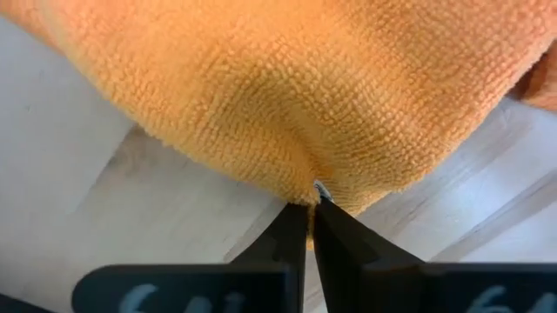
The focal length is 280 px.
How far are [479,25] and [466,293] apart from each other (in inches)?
2.56

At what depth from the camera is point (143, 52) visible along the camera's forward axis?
0.238 ft

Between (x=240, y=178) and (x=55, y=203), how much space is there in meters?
0.070

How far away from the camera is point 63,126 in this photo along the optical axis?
0.089 m

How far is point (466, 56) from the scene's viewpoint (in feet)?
0.233

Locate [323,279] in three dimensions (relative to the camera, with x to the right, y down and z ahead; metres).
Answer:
(0.013, 0.038, 0.090)

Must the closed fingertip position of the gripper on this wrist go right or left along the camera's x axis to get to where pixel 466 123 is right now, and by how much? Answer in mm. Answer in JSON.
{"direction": "right", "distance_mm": 41}

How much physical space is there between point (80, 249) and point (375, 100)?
0.122 m

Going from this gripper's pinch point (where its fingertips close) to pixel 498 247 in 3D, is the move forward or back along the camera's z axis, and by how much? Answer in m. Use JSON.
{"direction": "forward", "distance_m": 0.020}

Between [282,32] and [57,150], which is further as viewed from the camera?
[57,150]

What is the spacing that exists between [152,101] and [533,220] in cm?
16.0

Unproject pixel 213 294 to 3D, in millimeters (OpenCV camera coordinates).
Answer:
(-9, 17, 36)

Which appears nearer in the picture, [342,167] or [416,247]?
[342,167]

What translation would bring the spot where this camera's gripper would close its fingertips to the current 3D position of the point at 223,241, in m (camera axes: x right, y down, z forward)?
(-0.034, 0.014, 0.005)

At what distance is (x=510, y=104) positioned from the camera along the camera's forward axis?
0.099 m

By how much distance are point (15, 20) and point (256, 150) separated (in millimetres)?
73

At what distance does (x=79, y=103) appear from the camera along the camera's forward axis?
3.38 inches

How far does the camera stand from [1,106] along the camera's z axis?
0.279 ft

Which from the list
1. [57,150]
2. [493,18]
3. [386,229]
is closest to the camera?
[493,18]

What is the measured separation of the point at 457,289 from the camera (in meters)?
0.035

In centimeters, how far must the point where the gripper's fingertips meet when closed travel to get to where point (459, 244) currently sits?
7.6

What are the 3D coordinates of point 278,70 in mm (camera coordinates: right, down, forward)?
(-1, -22, 71)

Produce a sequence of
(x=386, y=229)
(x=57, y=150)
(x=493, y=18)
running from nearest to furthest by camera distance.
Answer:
(x=493, y=18)
(x=57, y=150)
(x=386, y=229)

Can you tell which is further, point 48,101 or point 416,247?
point 416,247

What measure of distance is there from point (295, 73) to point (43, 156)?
0.289 feet

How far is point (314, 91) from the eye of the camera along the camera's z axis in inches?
2.89

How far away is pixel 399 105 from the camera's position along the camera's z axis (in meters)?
0.076
